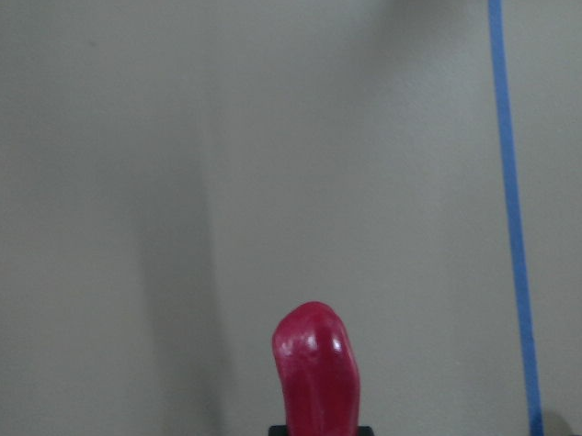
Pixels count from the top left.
Q1. Depth reading at the surface at column 122, row 85? A rough figure will do. Write numbers in words.
A1. Eleven inches

Q2. what is distance between the surface at column 449, row 166 and the surface at column 438, row 375
A rough figure will do. Write numbers in words.
A2. Five inches

Q3. Depth estimate for the surface at column 25, row 270, please. A rough figure will do. Write numbers in words.
A3. Ten inches

Q4. The surface at column 449, row 166 is how far from the camera? A rough figure will do. Write numbers in words.
A4. Eleven inches

